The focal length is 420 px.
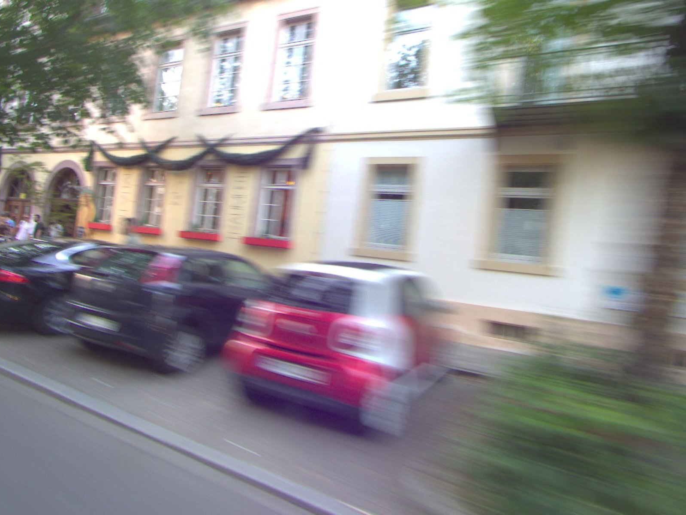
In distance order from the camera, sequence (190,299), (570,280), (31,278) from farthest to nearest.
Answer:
(570,280) → (31,278) → (190,299)

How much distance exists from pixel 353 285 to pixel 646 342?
2269 mm

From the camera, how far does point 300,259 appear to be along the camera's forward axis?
10735mm

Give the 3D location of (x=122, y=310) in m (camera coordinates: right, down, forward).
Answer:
(-2.52, 0.59, 4.72)

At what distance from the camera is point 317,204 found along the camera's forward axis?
10.7m

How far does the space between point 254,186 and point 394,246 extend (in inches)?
170

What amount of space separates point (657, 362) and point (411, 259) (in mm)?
6754

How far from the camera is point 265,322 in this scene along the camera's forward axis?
4.13 metres

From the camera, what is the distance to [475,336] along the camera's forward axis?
28.8 ft

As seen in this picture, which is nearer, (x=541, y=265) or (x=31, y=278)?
(x=31, y=278)

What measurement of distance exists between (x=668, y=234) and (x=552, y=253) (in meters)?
5.92

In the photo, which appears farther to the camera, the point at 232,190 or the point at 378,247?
the point at 232,190

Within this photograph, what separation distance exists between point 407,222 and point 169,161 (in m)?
7.95

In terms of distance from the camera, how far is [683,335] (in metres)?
2.70

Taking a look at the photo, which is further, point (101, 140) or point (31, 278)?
point (101, 140)

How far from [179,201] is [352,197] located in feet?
18.9

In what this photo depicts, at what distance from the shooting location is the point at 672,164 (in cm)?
272

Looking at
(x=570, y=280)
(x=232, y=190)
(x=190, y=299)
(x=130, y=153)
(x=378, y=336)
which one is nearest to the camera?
(x=378, y=336)

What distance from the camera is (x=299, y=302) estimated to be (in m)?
4.17

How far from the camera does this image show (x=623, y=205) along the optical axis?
7956 millimetres

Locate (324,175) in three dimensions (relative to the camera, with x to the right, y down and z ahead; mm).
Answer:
(-479, -1975, 10629)

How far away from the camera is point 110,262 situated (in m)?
5.35

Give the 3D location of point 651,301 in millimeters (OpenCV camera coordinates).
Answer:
(1977, 275, 2797)
